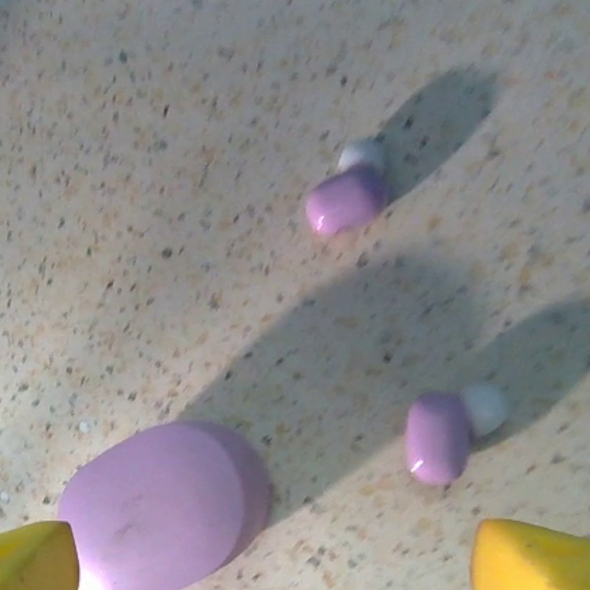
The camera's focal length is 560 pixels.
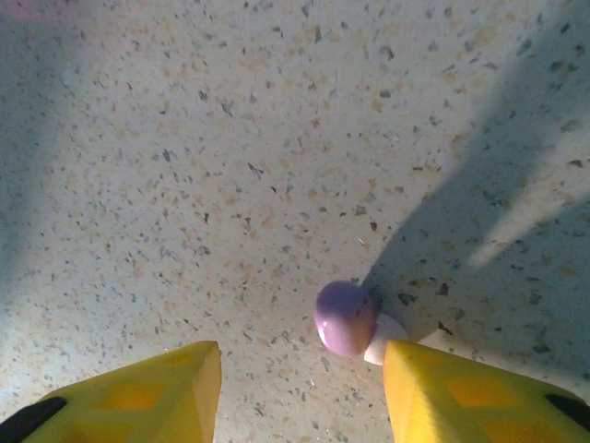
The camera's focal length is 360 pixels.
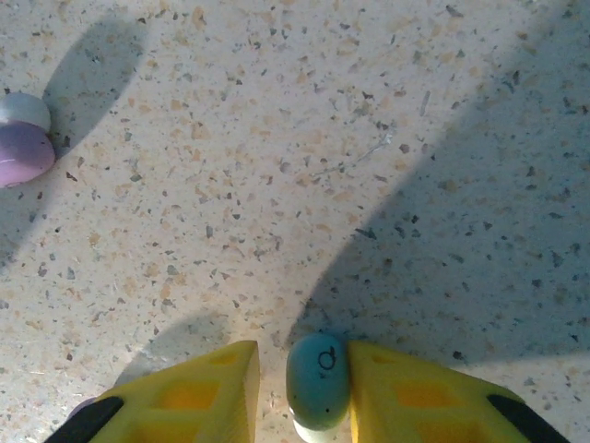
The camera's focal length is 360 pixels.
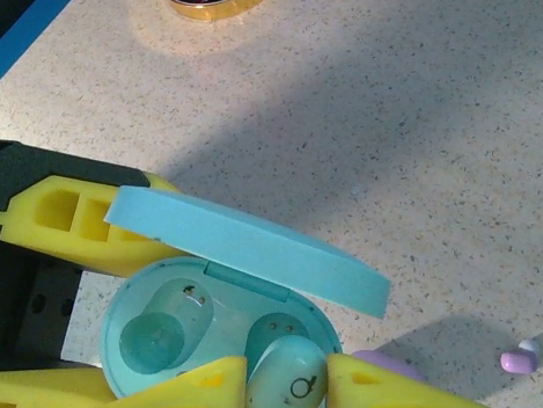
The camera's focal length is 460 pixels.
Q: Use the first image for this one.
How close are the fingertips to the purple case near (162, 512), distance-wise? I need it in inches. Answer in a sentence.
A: The gap is 2.0in.
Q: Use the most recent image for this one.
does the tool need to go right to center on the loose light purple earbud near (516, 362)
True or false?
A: True
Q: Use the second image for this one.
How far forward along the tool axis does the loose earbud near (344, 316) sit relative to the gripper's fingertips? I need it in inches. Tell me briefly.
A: The loose earbud near (344, 316): 0.2in.
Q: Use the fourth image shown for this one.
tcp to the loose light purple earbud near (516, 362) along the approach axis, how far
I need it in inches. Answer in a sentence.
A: It's 5.8in.
